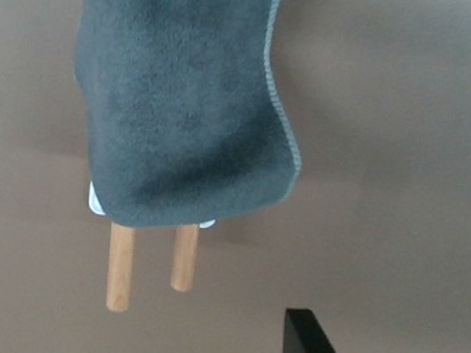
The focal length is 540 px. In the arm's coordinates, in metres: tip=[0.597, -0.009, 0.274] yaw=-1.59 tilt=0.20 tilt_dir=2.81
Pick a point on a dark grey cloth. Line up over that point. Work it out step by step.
Dark grey cloth: pixel (191, 139)
Spot straight below the gripper: (156, 171)
Error right in the picture: about 0.020 m
Error up in the picture: about 0.014 m
Picture right, in the arm's axes = (cos(yaw), sin(yaw)) = (cos(-1.59), sin(-1.59)) = (-0.019, -1.000)
Picture up, in the arm's axes = (-sin(yaw), cos(yaw)) = (1.000, -0.019)
Move = error right * picture right + error up * picture up = 0.020 * (-0.019, -1.000) + 0.014 * (1.000, -0.019) = (0.014, -0.020) m
Goal = tip + move = (0.597, -0.009) + (0.014, -0.020) = (0.611, -0.029) m
Length of the move = sqrt(0.014^2 + (-0.020)^2) = 0.024 m
Lined up to begin with (within 0.02 m)? 0.024 >= 0.02, so no
